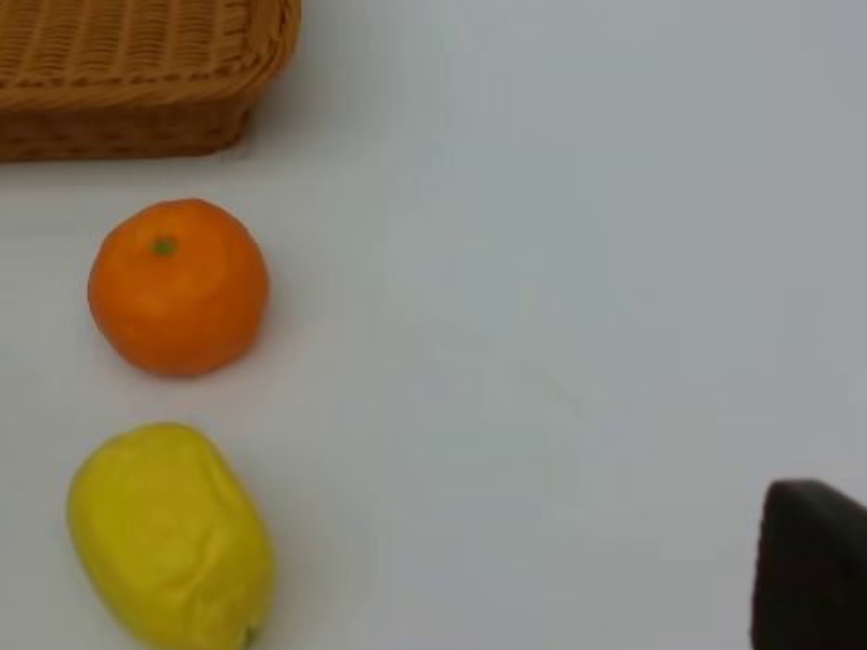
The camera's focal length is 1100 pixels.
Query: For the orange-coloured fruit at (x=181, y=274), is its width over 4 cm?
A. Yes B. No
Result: A
